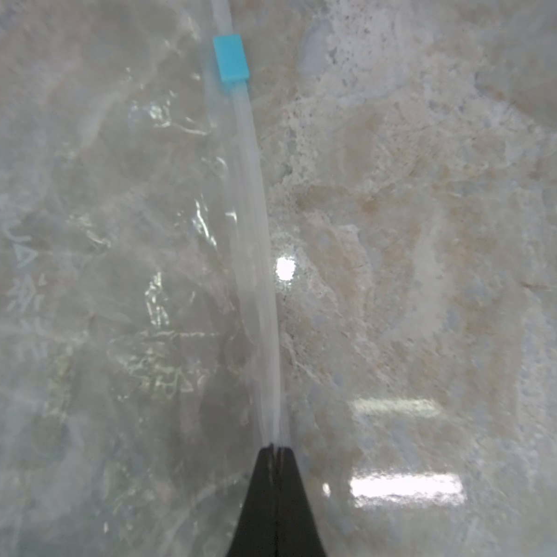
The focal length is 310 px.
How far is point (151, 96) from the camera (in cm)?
10.7
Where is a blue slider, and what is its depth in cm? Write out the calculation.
Pixel: (231, 59)
Opposite edges: (225, 35), (236, 83)
Size in pixels = √((236 - 225)² + (83 - 35)²) = 49 px
Physical size ≈ 1.6 cm
Distance = focal length × physical size / size in pixels = 310 × 1.6 / 49 = 10.1 cm
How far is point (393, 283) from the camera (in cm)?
10.6
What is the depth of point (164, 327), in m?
0.103
